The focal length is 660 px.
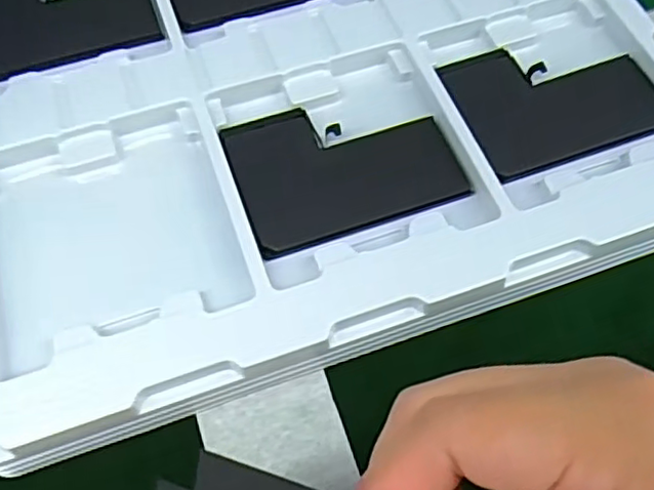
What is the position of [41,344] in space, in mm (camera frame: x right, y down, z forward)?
(-105, 37, 243)

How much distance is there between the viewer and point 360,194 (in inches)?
10.92

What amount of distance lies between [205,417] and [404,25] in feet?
0.65

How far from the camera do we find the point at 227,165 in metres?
0.28

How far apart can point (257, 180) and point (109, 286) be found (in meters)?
0.07

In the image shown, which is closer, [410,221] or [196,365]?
[196,365]

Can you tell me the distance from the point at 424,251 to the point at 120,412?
12.5cm

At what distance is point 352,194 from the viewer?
27.7 centimetres

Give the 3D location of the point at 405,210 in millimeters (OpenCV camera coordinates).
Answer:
(32, -14, 273)

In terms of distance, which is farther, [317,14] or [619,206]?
[317,14]

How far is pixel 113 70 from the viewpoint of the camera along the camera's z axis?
0.994 ft

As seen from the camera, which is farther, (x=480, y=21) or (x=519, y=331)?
(x=480, y=21)

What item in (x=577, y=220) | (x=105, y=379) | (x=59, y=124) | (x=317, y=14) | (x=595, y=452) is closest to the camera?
(x=595, y=452)

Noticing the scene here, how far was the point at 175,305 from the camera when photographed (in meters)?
0.25

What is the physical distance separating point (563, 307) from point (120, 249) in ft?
0.59

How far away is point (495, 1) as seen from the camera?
0.32 m

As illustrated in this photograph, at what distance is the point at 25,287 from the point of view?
0.26 meters

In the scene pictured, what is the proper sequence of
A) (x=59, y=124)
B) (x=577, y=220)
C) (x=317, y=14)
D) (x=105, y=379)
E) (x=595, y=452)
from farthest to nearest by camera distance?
(x=317, y=14) → (x=59, y=124) → (x=577, y=220) → (x=105, y=379) → (x=595, y=452)

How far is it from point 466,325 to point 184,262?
116mm

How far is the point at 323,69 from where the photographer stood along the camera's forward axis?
11.92 inches

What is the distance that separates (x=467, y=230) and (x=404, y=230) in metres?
0.03

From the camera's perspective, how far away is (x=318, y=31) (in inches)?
12.21

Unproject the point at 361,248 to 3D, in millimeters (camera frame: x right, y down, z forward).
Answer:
(14, 1, 261)
